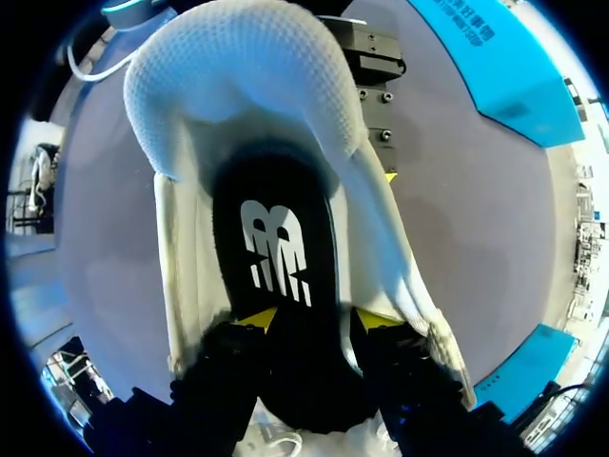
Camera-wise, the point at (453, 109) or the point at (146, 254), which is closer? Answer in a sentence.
From the camera's viewpoint, the closer of the point at (453, 109) and the point at (146, 254) is the point at (146, 254).
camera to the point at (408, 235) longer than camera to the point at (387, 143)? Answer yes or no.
Yes
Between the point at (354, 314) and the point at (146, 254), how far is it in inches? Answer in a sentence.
Between the point at (146, 254) and the point at (354, 314), the distance is 6.5 in.
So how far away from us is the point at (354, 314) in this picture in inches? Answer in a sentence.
Along the camera's viewing axis, the point at (354, 314) is 3.7 in out.
